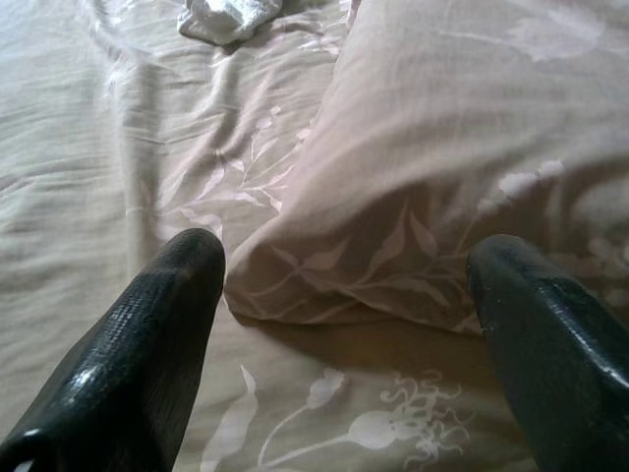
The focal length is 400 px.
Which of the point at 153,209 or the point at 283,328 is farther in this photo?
the point at 153,209

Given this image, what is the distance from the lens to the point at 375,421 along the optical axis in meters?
0.229

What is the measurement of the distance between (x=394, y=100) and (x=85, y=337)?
20.9 centimetres

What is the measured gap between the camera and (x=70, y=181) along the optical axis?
0.358 metres

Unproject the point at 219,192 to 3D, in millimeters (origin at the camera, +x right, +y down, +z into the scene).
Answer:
(-80, -37, 337)

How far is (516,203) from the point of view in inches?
7.32

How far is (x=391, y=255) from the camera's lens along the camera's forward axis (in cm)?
21.3

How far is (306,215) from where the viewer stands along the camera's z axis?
21.3cm

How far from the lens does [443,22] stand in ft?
0.871

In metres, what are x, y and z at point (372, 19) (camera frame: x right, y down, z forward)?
(0.046, -0.168, 0.303)

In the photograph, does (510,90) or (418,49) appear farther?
(418,49)

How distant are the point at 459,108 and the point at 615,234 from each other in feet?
0.320

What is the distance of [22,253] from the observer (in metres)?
0.318

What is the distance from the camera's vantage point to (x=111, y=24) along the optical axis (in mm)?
497

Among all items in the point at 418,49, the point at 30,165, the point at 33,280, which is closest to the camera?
the point at 418,49

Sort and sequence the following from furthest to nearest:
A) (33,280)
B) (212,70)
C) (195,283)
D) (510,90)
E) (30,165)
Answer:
(212,70) > (30,165) > (33,280) > (510,90) > (195,283)

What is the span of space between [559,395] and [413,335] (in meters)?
0.189

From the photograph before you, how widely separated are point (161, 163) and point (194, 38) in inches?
7.90

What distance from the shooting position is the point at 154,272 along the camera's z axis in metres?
0.073

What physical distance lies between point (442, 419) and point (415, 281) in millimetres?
83

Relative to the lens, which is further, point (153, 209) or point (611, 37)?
point (153, 209)

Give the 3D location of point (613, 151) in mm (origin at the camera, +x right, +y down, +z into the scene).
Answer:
(143, -40, 184)

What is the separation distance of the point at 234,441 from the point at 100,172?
0.267m
